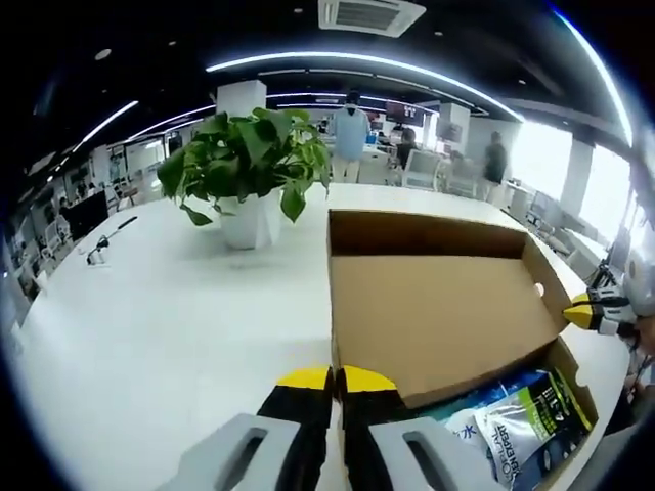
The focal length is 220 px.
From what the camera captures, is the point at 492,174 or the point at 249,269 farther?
the point at 492,174

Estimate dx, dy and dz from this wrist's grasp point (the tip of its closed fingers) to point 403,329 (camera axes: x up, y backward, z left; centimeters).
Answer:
(0.1, -3.8, -5.5)

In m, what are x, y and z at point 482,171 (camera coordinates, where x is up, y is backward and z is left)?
(1.430, -2.438, -2.150)

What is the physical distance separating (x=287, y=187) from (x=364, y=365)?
280 mm

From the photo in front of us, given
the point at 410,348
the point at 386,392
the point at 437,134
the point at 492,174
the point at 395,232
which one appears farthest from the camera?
the point at 437,134

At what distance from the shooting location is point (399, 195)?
0.833 m

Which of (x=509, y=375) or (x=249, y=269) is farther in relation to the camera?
(x=249, y=269)

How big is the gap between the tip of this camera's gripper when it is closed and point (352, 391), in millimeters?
44

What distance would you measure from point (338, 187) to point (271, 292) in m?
0.656

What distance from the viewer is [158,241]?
459 mm

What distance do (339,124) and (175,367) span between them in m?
2.570

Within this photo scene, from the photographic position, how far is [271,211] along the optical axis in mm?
418

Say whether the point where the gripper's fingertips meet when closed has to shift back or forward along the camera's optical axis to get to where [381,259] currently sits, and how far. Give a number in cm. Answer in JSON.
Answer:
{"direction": "forward", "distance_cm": 8.6}

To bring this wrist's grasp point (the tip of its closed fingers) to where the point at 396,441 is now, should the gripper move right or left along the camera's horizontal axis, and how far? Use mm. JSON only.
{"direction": "right", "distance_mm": 21}

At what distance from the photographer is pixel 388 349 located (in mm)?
151

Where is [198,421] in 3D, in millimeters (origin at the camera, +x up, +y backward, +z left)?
(-171, -156, 155)

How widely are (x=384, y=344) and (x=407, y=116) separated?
10.840ft

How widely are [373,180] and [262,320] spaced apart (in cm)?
289.0

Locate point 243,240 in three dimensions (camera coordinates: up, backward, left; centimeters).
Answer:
(5.7, -42.8, 20.2)

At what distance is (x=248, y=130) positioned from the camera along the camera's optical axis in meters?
0.254

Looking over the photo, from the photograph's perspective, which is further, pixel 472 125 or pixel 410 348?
pixel 472 125

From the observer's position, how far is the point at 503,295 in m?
0.193

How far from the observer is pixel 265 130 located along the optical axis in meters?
0.271

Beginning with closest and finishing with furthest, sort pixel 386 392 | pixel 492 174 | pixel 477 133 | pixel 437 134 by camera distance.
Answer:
pixel 386 392 < pixel 492 174 < pixel 437 134 < pixel 477 133

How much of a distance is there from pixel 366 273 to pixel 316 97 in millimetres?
6770

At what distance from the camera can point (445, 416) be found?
0.149 metres

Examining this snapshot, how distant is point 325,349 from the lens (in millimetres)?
261
